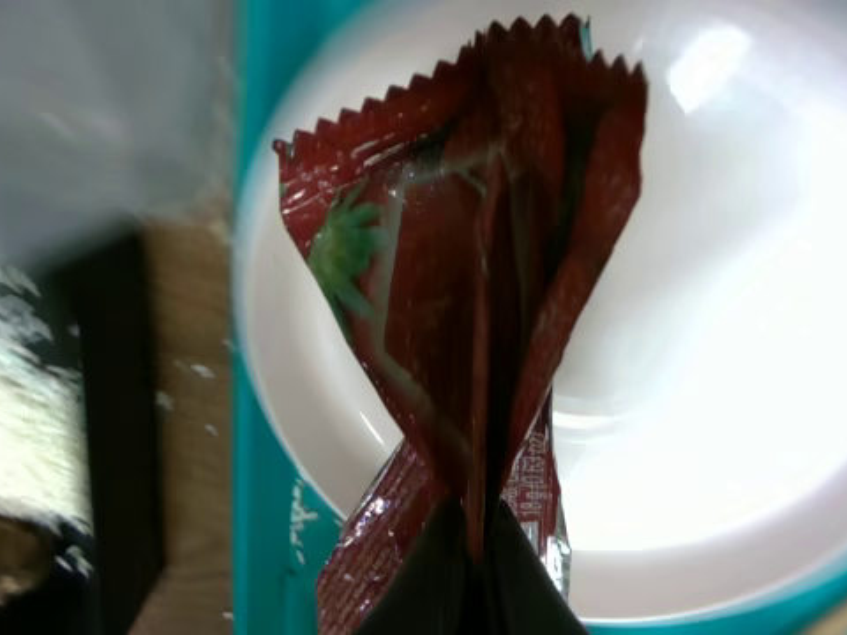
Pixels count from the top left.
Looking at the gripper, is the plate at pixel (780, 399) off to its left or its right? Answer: right
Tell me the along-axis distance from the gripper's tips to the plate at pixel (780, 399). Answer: 2.5 in
